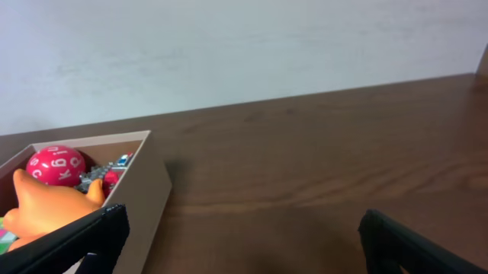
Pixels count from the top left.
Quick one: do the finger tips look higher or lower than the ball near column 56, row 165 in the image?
lower

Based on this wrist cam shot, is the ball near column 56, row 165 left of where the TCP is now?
yes

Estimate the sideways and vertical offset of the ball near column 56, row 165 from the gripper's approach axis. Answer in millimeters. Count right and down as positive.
[-242, 96]

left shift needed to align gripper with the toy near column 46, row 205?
yes

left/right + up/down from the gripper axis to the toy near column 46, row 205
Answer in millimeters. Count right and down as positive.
[-205, 102]

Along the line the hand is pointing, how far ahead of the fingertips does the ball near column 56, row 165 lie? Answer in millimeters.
199

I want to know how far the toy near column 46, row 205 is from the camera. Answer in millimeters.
257

